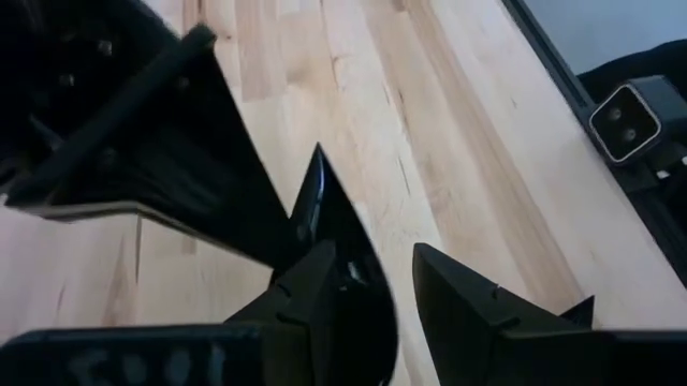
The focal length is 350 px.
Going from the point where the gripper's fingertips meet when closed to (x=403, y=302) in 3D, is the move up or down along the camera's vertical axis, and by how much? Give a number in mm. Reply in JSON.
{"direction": "down", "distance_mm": 52}

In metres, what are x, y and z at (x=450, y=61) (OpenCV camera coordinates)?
(0.096, -0.125, 0.322)

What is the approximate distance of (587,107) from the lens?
0.932 feet

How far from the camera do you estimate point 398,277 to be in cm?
23.9

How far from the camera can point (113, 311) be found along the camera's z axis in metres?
0.24

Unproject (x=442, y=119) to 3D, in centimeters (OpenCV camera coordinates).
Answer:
(8.1, -6.5, 29.3)

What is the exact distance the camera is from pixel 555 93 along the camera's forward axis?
0.30 meters

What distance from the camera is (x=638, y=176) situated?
0.812 ft

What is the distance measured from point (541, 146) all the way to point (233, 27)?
321 mm

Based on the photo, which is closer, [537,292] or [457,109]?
[537,292]

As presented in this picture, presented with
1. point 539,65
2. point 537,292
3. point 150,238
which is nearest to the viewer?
point 537,292

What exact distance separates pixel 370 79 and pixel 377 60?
0.03 meters

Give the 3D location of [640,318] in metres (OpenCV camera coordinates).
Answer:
(0.184, 0.077, 0.215)

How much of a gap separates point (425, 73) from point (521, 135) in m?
0.10

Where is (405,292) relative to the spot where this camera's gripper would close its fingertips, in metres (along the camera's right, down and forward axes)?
(0.029, 0.046, 0.124)

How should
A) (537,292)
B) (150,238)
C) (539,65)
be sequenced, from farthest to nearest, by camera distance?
1. (539,65)
2. (150,238)
3. (537,292)

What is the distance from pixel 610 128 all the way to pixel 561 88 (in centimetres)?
6.6

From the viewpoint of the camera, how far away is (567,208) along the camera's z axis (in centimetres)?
25.0

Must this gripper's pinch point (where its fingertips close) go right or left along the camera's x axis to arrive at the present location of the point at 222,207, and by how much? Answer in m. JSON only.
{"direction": "left", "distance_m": 0.047}

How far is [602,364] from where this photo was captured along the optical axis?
38 mm

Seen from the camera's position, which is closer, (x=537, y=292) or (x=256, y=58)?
(x=537, y=292)

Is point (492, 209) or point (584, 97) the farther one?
point (584, 97)

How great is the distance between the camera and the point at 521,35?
32.9 centimetres

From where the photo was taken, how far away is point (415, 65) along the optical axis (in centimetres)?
32.2

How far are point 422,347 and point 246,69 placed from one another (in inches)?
11.36

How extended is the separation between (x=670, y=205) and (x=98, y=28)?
1.093 feet

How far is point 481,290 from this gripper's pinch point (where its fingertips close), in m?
0.04
